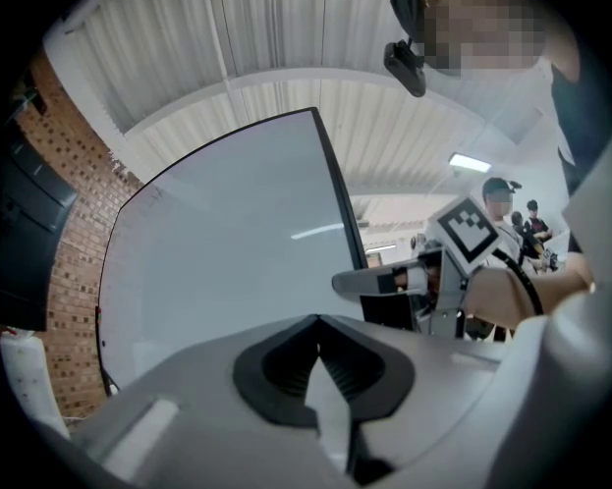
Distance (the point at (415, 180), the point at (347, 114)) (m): 1.82
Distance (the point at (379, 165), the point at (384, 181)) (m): 0.40
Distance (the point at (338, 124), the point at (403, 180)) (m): 1.61
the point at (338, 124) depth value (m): 1.28
